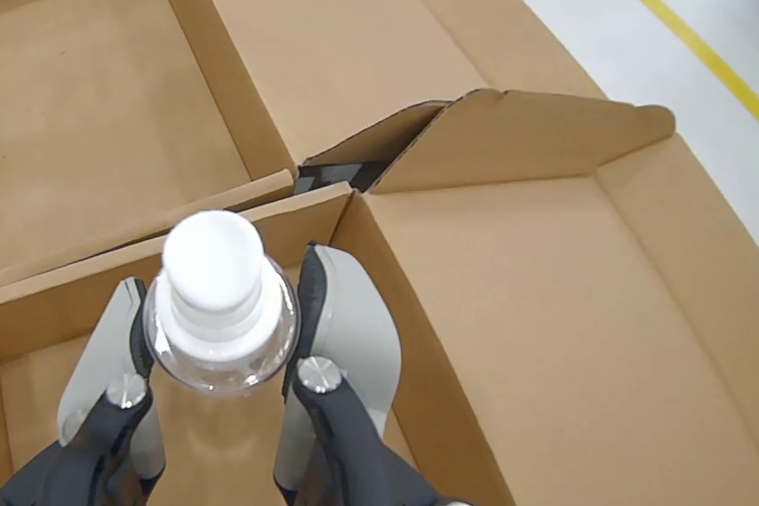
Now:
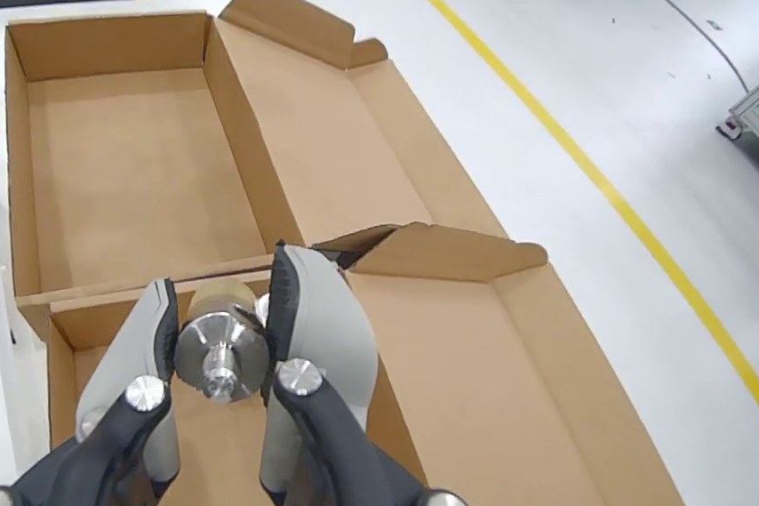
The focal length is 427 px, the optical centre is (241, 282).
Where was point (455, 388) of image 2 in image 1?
[562, 356]
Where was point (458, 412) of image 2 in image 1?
[571, 397]
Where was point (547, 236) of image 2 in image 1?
hidden
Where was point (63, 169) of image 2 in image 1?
out of view
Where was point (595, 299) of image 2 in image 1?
hidden
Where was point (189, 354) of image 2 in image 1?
moved
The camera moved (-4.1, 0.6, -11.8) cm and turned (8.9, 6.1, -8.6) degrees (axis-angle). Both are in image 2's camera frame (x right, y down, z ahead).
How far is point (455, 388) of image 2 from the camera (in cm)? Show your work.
In image 1: (562, 356)
Lens distortion: too large to triangulate
Depth ≈ 31.5 cm
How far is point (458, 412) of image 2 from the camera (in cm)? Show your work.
In image 1: (571, 397)
Lens distortion: too large to triangulate
Depth ≈ 30.3 cm
